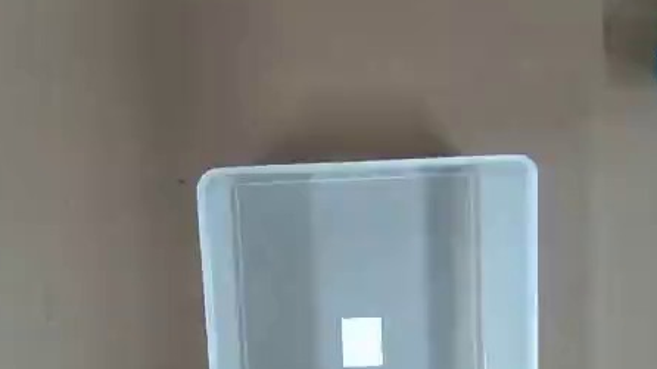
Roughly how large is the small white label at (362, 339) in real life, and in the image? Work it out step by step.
Actual size ≈ 4.5 cm
Edge pixels: (362, 318), (362, 366)
Apparent size = 366 - 318 = 48 px
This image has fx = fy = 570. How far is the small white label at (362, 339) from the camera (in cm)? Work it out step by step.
Depth = focal length × actual size / apparent size = 570 × 4.5 / 48 = 53.4 cm
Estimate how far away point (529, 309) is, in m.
0.413
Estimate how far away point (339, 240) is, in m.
0.503
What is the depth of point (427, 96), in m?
0.494
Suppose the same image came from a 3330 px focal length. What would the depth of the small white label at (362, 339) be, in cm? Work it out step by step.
Depth = focal length × actual size / apparent size = 3330 × 4.5 / 48 = 312.2 cm
